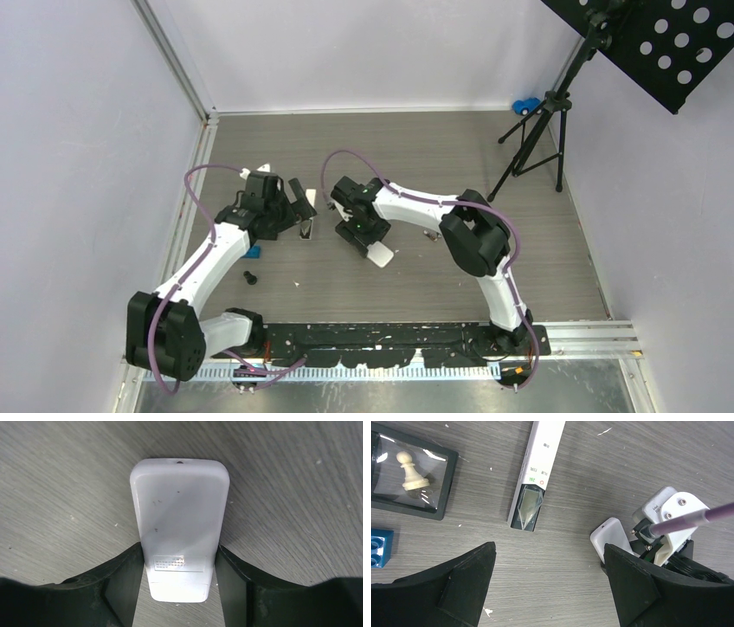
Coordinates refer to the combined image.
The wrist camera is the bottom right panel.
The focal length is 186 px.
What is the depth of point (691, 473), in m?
0.349
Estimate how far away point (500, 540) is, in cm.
23.3
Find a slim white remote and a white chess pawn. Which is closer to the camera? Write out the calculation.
Slim white remote: pixel (536, 476), depth ≈ 20.3 cm
White chess pawn: pixel (410, 473), depth ≈ 16.4 cm
Depths: 16.4 < 20.3
Closer to the camera: white chess pawn
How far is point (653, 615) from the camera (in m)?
0.077
